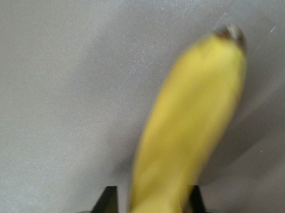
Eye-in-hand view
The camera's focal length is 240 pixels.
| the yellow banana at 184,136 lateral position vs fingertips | right: 2.0 centimetres |
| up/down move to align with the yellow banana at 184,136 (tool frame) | up: 4.9 centimetres |
